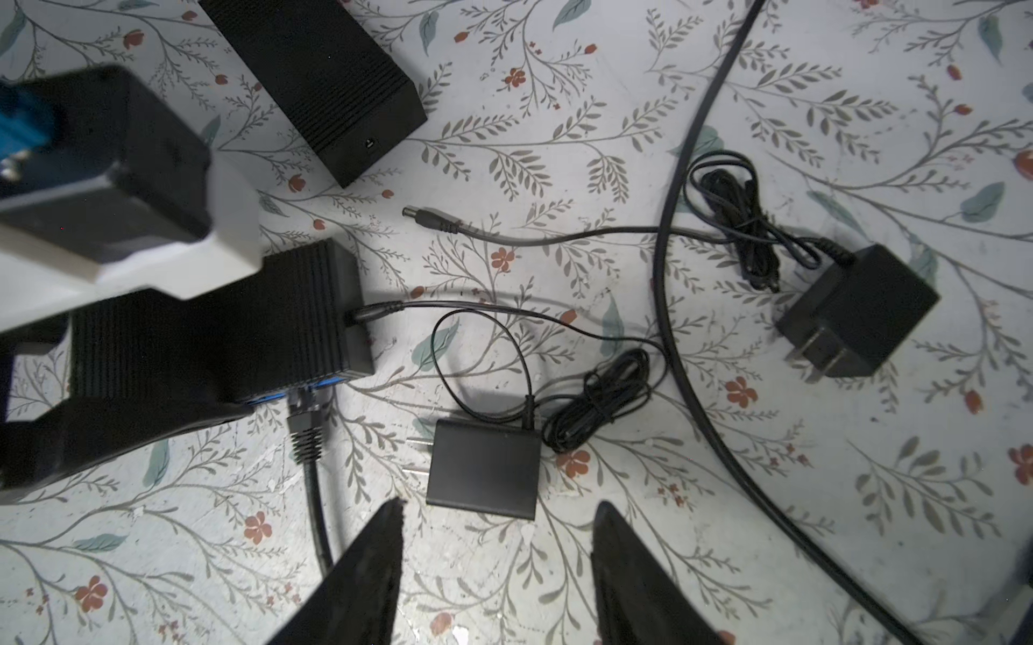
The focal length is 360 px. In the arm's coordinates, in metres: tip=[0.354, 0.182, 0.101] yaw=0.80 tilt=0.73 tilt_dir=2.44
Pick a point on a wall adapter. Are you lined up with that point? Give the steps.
Wall adapter: at (482, 470)
Going straight down, the gripper lands at: (503, 479)
Offset right in the picture ≈ -0.009 m
Offset up in the picture ≈ 0.004 m
Picture right, in the arm's axes = (cos(yaw), sin(yaw)) = (cos(0.80), sin(0.80)) = (0.697, 0.717)
Picture up, in the arm's axes = (-sin(yaw), cos(yaw)) = (-0.717, 0.697)
Move = offset right × picture right + offset up × picture up = -0.009 × (0.697, 0.717) + 0.004 × (-0.717, 0.697) = (-0.009, -0.004) m
Goal = tip + move = (0.354, 0.182) + (-0.009, -0.004) = (0.345, 0.178) m
Distance to move = √((-0.009)² + (-0.004)²) = 0.010 m
Lined up (within 0.02 m)? 0.010 < 0.02, so yes
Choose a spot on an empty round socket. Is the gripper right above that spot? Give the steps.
Empty round socket: at (368, 144)
Going straight down, the gripper lands at: (503, 479)
Offset right in the picture ≈ -0.078 m
Offset up in the picture ≈ 0.169 m
Picture right, in the arm's axes = (cos(yaw), sin(yaw)) = (cos(0.80), sin(0.80)) = (0.697, 0.717)
Picture up, in the arm's axes = (-sin(yaw), cos(yaw)) = (-0.717, 0.697)
Move = offset right × picture right + offset up × picture up = -0.078 × (0.697, 0.717) + 0.169 × (-0.717, 0.697) = (-0.176, 0.062) m
Goal = tip + move = (0.354, 0.182) + (-0.176, 0.062) = (0.178, 0.244) m
Distance to move = √((-0.176)² + 0.062²) = 0.187 m
Lined up (within 0.02 m)? 0.187 ≥ 0.02, so no
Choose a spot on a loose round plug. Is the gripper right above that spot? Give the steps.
Loose round plug: at (431, 215)
Going straight down, the gripper lands at: (503, 479)
Offset right in the picture ≈ -0.041 m
Offset up in the picture ≈ 0.128 m
Picture right, in the arm's axes = (cos(yaw), sin(yaw)) = (cos(0.80), sin(0.80)) = (0.697, 0.717)
Picture up, in the arm's axes = (-sin(yaw), cos(yaw)) = (-0.717, 0.697)
Move = offset right × picture right + offset up × picture up = -0.041 × (0.697, 0.717) + 0.128 × (-0.717, 0.697) = (-0.120, 0.060) m
Goal = tip + move = (0.354, 0.182) + (-0.120, 0.060) = (0.234, 0.242) m
Distance to move = √((-0.120)² + 0.060²) = 0.134 m
Lined up (within 0.02 m)? 0.134 ≥ 0.02, so no
